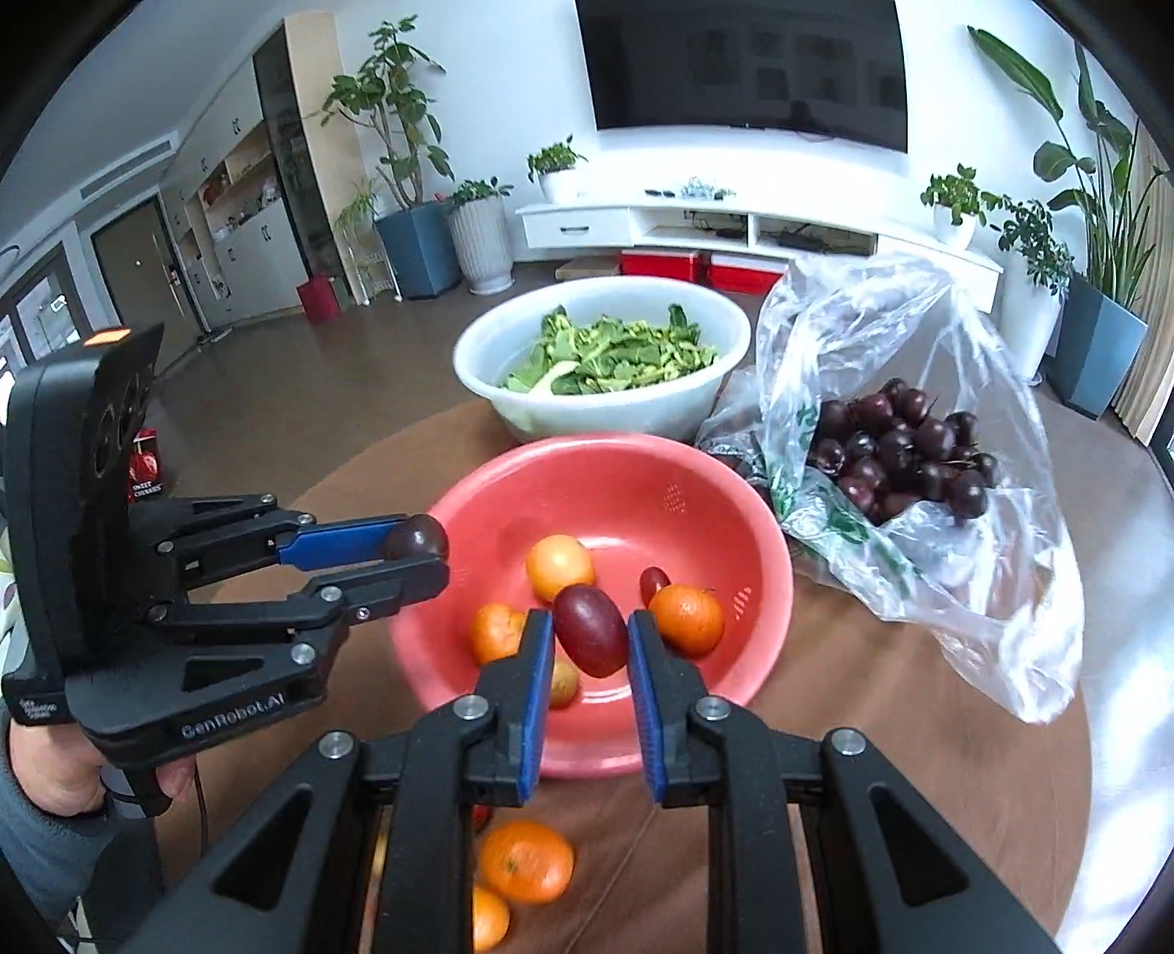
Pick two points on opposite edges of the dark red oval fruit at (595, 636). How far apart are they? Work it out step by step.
Physical span ≈ 2.8 cm
Edge pixels: (566, 586), (616, 671)
Apparent span = √((616 - 566)² + (671 - 586)²) = 99 px
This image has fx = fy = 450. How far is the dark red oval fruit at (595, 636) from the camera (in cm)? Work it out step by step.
Distance = focal length × physical span / apparent span = 450 × 2.8 / 99 = 12.7 cm
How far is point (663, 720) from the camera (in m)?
0.077
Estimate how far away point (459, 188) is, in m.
1.683
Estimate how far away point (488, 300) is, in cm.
200.4
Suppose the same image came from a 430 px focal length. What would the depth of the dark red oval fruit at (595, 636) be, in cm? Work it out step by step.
Distance = focal length × physical span / apparent span = 430 × 2.8 / 99 = 12.2 cm
